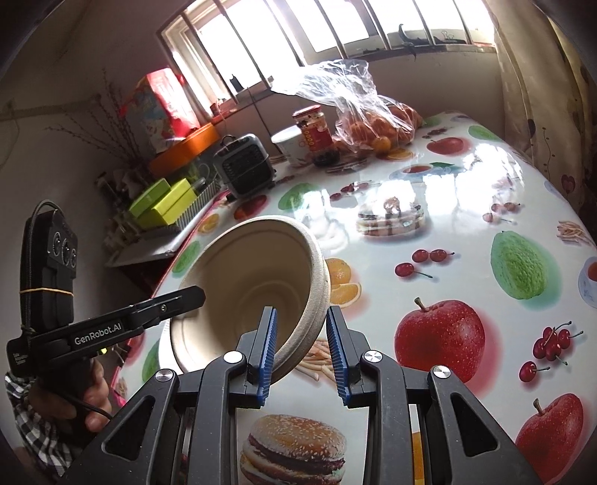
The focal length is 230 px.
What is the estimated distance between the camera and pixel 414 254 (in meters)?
0.229

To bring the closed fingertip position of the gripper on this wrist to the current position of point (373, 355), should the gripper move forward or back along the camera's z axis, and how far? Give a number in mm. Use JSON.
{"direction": "back", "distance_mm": 52}

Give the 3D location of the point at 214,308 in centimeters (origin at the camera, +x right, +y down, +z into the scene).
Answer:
(-7.2, 4.7, 18.5)

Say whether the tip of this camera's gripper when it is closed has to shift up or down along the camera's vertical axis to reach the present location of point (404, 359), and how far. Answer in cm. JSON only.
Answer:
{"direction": "down", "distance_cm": 5.1}

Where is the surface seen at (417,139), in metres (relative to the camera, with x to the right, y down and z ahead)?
(0.269, -0.257, 0.421)

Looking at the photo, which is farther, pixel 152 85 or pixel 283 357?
pixel 152 85

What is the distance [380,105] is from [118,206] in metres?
1.166

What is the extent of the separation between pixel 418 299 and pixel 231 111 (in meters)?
0.853

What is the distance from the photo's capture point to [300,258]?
16.4cm

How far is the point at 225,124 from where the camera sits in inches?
29.16

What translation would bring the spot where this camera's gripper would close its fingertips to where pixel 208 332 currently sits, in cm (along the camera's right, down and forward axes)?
(-7.5, 2.8, 4.1)

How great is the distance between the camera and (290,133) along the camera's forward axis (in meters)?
0.500

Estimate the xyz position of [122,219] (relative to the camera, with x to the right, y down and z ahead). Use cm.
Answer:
(-80.2, -15.4, 81.6)

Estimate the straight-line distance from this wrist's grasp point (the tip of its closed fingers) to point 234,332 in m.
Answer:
0.081

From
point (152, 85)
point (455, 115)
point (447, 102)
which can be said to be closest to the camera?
point (455, 115)

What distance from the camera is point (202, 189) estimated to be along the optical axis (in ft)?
2.319

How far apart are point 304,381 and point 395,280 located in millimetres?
133

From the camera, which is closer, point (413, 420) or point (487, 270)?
point (413, 420)

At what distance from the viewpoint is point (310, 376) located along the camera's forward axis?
0.185m

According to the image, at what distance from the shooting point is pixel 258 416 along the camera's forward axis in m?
0.173

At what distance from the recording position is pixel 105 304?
83.6cm

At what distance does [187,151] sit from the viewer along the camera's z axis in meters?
0.661

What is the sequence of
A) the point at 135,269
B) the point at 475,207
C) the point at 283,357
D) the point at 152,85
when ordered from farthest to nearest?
the point at 135,269, the point at 152,85, the point at 475,207, the point at 283,357

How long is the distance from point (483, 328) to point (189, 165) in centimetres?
86.4

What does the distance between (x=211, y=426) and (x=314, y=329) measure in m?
0.073

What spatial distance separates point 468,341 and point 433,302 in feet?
0.175
